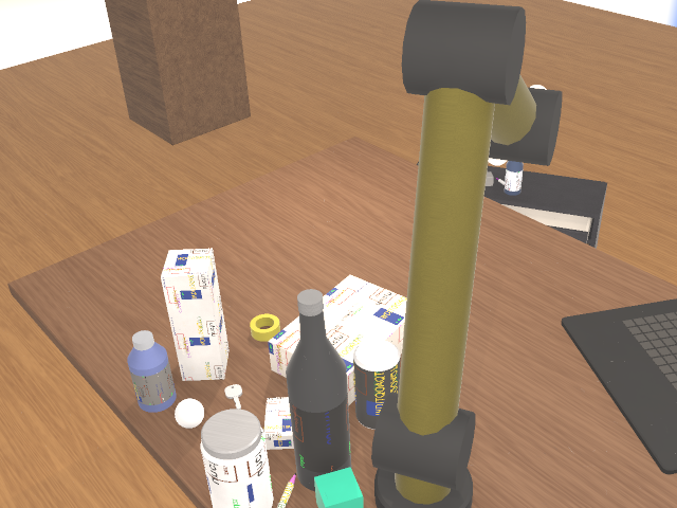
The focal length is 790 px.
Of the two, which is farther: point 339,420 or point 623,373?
point 623,373

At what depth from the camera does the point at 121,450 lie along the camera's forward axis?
235.8 cm

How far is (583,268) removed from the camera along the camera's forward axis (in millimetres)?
1453

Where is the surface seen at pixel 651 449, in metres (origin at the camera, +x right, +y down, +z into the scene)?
(0.428, 0.267, 1.081)

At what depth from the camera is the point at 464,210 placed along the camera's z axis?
839mm

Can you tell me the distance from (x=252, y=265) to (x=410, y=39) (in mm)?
798

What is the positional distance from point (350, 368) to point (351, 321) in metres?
0.111

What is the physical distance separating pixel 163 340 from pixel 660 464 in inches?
31.17

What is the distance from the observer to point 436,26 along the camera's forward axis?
0.777 metres

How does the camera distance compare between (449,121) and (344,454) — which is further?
(344,454)

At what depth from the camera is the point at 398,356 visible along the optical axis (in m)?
1.098

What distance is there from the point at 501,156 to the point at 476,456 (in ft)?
1.365

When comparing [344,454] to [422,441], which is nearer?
[422,441]

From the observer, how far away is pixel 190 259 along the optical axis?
1.168m

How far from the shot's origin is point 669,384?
118.0cm

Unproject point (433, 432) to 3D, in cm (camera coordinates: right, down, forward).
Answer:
(11.2, 21.1, 93.5)

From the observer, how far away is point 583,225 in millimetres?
2532
